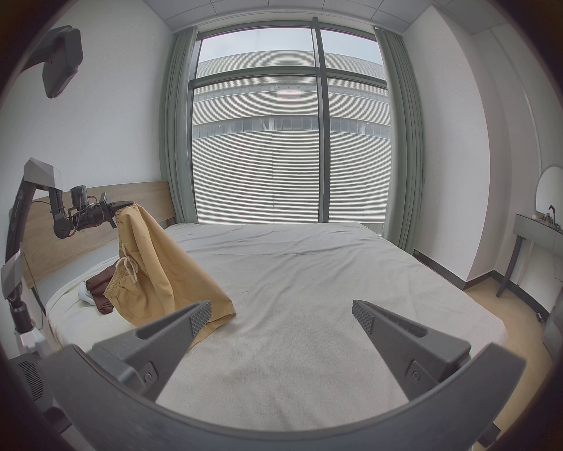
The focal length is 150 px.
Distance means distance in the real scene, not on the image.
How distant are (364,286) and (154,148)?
81.08 inches

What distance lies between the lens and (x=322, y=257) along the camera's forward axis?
0.782 m

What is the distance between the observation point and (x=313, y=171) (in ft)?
4.971

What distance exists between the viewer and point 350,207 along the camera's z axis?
4.881 ft

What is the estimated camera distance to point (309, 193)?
157.5cm

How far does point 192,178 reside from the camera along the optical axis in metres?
1.474

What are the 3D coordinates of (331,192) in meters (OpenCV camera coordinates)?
(0.504, -0.332, 1.456)

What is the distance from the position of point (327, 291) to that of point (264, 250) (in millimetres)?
461

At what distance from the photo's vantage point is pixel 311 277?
0.616m

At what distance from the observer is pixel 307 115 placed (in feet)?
4.445

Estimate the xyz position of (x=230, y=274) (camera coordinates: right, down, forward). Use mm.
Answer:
(-228, 216, 638)

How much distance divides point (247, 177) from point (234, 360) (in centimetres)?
150.3

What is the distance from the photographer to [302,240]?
1044mm

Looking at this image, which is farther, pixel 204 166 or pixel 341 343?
pixel 204 166

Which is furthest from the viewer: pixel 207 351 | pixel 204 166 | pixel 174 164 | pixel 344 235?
pixel 204 166

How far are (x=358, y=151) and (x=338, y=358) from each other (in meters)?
1.639

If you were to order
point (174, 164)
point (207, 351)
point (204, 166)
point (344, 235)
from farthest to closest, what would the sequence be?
point (204, 166)
point (174, 164)
point (344, 235)
point (207, 351)

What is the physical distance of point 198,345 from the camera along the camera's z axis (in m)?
0.306

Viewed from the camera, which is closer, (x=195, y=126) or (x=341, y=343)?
(x=341, y=343)

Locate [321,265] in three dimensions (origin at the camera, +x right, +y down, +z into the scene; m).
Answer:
(0.196, 0.189, 0.710)

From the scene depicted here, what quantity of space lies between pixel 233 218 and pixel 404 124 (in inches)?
81.96

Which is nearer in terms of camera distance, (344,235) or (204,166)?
(344,235)

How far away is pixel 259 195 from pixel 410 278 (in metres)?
1.419
